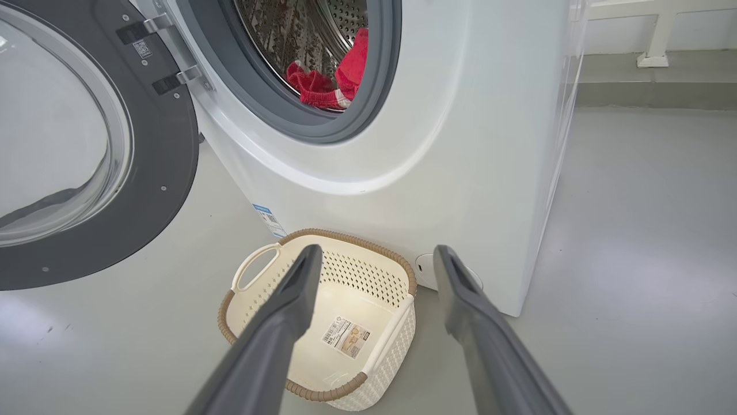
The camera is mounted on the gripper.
the depth at the point at (x=185, y=180), in metres? around 0.478 metres
the depth at the washing machine seen at (x=461, y=144), in metres? around 0.272 metres
the depth at the cream basket seen at (x=323, y=322), in metres? around 0.528 metres
the depth at the point at (x=90, y=350), in metres? around 0.620 metres
